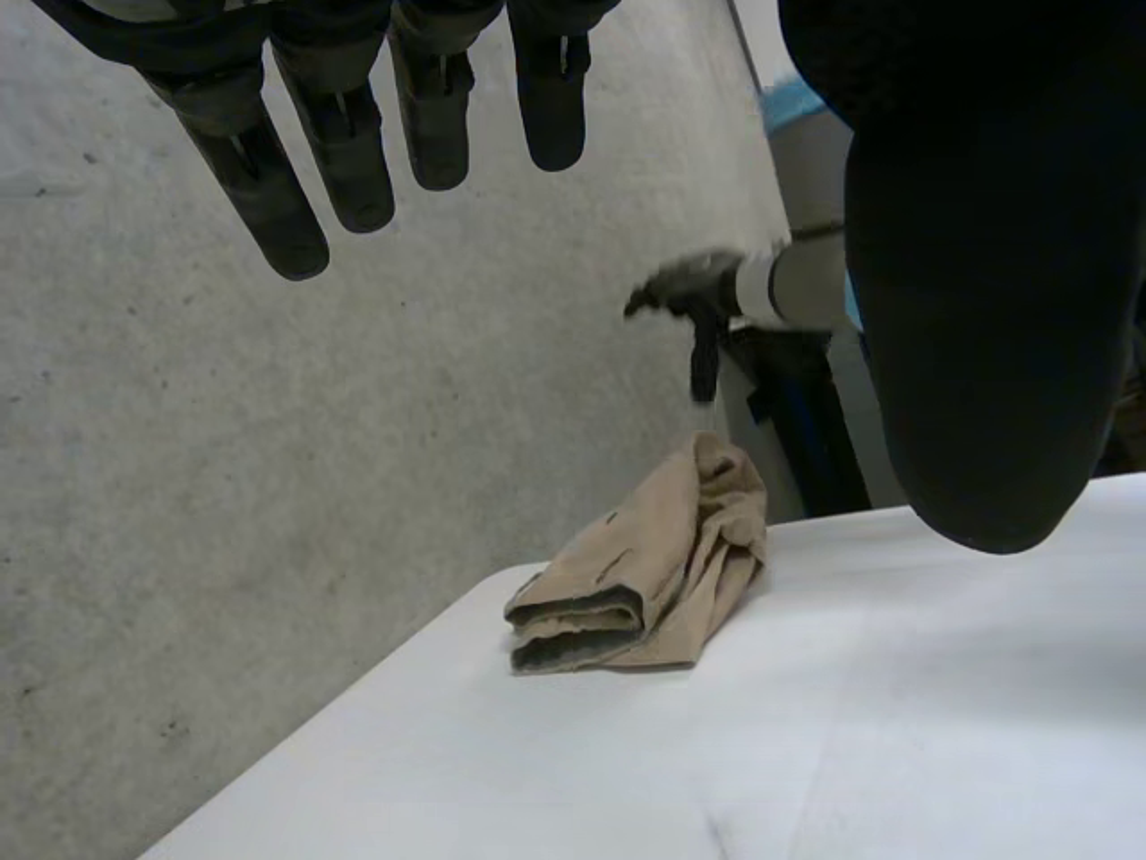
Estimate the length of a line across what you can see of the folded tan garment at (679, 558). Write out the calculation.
True size ≈ 25.3 cm
Edge pixels: (556, 673), (761, 483)
Size in the image = √((761 − 556)² + (673 − 483)²) = 280 px
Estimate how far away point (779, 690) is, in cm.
46.3
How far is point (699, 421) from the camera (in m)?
1.590
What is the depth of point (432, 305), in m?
1.000
